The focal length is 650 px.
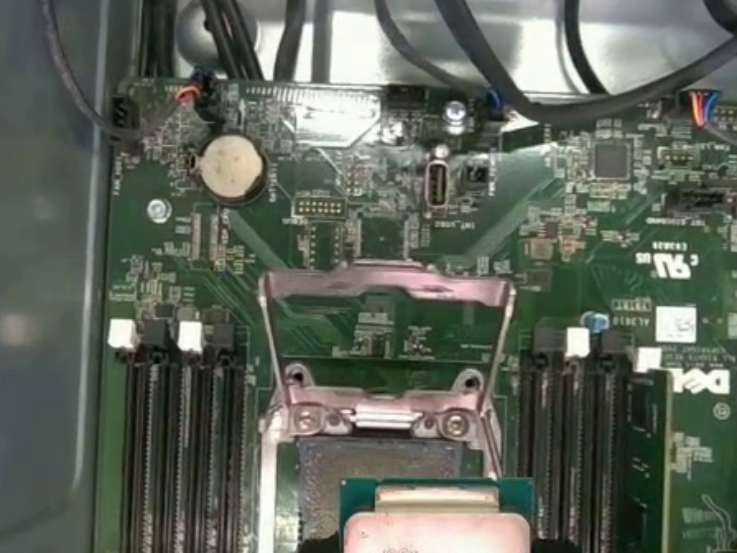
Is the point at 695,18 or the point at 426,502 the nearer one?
the point at 426,502

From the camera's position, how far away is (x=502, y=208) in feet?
0.699

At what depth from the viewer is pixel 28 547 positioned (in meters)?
0.177

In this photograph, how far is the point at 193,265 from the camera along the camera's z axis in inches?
8.45

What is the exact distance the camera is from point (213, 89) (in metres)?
0.207

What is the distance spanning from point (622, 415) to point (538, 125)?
9.8 cm

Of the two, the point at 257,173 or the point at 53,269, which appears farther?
the point at 257,173

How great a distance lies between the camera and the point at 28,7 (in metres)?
0.174

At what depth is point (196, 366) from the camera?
8.13 inches

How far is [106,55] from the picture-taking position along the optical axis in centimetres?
21.6

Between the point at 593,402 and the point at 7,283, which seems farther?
the point at 593,402

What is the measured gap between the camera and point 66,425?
0.196 meters

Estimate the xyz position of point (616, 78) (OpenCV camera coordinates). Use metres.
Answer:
(0.088, -0.070, 0.229)

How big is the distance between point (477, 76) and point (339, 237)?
0.076 m

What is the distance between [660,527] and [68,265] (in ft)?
0.609

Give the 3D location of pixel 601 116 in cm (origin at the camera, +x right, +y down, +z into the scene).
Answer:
(7.5, -5.1, 20.8)

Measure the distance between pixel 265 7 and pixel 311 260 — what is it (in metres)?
0.096
